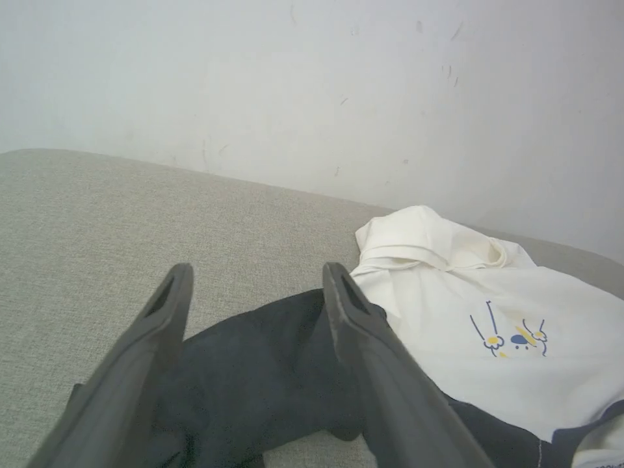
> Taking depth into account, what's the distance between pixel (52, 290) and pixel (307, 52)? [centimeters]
50
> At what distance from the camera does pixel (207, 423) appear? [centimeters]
16
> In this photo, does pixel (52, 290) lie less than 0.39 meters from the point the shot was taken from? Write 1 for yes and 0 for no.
1
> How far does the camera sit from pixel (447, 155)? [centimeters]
65
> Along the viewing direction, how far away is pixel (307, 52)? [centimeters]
53
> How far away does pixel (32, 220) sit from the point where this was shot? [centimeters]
27
